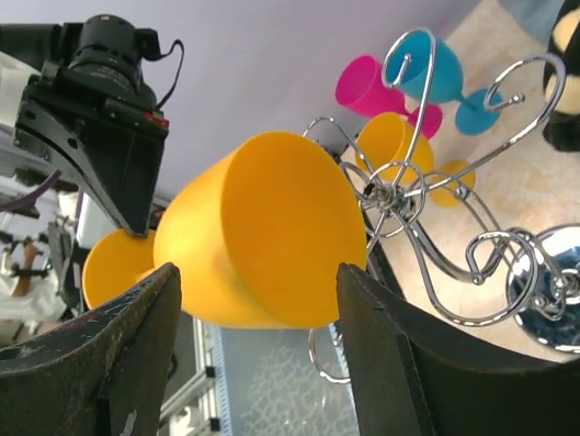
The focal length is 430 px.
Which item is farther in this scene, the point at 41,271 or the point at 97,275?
the point at 41,271

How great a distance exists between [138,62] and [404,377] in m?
0.363

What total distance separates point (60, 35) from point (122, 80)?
3.24 inches

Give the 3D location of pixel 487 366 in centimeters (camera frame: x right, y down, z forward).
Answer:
(2.9, 2.2, 6.5)

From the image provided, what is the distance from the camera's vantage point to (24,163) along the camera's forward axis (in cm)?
79.3

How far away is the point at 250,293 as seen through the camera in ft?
0.495

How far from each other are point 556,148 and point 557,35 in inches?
4.88

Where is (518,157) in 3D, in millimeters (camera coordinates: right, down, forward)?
(304, -81, 581)

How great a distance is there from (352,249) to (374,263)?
0.552 m

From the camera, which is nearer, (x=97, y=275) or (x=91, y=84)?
(x=97, y=275)

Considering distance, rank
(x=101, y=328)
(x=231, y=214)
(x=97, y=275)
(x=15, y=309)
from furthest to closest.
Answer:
(x=15, y=309)
(x=97, y=275)
(x=231, y=214)
(x=101, y=328)

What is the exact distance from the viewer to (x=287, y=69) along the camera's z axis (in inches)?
31.25

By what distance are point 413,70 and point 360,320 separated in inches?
21.06

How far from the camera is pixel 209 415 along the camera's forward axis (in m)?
0.961

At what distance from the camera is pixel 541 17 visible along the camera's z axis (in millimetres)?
584

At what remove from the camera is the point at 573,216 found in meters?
0.506

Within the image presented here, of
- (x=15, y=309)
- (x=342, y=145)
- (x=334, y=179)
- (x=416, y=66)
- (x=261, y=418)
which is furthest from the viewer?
(x=15, y=309)

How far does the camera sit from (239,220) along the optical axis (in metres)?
0.156

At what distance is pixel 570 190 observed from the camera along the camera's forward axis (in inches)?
20.38

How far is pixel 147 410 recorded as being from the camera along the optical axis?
0.344 feet

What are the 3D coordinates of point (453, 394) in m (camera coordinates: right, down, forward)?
(0.023, 0.025, 0.062)

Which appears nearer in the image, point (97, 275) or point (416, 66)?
point (97, 275)

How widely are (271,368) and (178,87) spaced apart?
0.566 metres
